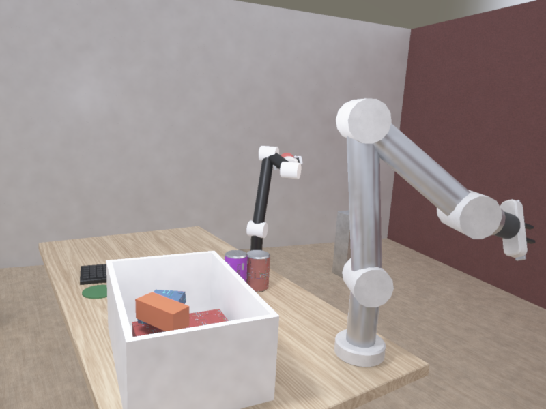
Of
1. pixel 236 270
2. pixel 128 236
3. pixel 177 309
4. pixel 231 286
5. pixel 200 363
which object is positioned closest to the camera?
pixel 200 363

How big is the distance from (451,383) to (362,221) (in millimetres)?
2053

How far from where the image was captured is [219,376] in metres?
0.733

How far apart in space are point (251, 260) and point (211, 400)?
54.2 cm

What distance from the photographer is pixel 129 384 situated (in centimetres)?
66.5

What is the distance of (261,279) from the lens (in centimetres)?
125.8

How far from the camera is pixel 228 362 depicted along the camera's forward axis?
734 mm

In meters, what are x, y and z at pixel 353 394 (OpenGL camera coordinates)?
(0.156, -0.368, -0.824)

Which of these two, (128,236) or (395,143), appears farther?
(128,236)

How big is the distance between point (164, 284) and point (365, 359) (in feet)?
1.647

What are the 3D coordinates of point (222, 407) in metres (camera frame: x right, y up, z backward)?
(-0.088, -0.357, -0.749)

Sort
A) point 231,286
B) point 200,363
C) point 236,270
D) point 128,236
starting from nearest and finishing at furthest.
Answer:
point 200,363 < point 231,286 < point 236,270 < point 128,236

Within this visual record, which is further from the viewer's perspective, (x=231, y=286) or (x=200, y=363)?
(x=231, y=286)

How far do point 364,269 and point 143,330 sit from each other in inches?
18.59

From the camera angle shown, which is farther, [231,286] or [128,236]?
[128,236]

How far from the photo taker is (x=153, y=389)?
685mm

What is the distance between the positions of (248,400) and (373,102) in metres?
0.596

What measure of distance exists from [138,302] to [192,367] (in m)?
0.206

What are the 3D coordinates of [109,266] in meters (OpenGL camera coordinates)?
(-0.365, -0.138, -0.950)

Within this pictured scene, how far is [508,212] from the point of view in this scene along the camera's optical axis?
3.026 feet

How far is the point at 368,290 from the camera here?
883mm

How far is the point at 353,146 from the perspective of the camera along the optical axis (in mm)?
843

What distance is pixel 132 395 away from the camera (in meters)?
0.671
